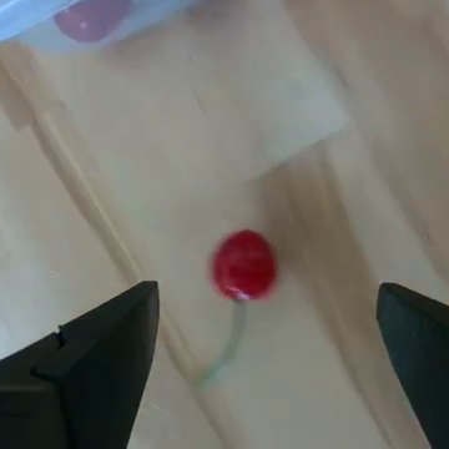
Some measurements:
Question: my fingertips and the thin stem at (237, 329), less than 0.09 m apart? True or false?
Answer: True

